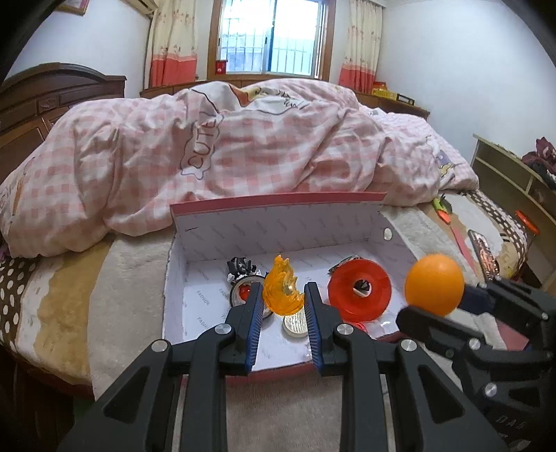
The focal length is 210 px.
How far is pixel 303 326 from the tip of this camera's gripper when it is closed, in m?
0.093

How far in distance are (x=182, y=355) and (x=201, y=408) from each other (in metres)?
0.031

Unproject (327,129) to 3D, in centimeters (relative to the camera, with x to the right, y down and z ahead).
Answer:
(8.1, -18.7, 34.8)

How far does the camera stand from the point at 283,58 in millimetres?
2231

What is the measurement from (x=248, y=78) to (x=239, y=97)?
8.086 feet

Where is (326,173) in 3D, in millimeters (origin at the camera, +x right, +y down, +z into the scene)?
(77, -103, 351)

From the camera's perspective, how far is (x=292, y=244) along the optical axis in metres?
0.293

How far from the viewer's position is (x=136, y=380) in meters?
0.046

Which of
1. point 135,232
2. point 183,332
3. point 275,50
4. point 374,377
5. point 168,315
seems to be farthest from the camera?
point 275,50

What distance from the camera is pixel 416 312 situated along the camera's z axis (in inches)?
3.57

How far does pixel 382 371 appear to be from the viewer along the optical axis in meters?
0.064

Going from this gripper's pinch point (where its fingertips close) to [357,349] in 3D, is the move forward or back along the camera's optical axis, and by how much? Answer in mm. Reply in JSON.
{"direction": "back", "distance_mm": 65}

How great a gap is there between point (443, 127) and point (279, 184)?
7.602ft

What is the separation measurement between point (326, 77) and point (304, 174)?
114.40 inches

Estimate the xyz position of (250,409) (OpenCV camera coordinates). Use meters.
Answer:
(-0.028, 0.157, 0.140)

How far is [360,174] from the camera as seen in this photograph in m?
0.364

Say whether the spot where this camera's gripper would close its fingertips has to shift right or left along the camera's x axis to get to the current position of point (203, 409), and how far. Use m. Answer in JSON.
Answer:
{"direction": "left", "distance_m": 0.021}

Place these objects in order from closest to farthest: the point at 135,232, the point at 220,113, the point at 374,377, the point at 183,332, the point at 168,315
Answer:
the point at 374,377 < the point at 168,315 < the point at 183,332 < the point at 135,232 < the point at 220,113

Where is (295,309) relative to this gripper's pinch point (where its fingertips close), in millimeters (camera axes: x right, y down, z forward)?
(7, 7, -20)

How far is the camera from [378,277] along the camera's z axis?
201 millimetres

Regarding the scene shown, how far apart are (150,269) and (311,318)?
0.248 metres

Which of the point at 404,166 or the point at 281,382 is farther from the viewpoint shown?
the point at 404,166

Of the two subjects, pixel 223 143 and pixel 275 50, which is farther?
pixel 275 50

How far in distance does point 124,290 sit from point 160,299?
0.192ft

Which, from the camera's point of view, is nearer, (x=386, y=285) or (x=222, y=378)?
(x=222, y=378)

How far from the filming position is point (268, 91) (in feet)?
1.319

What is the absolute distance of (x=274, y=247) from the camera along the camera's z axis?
0.943ft
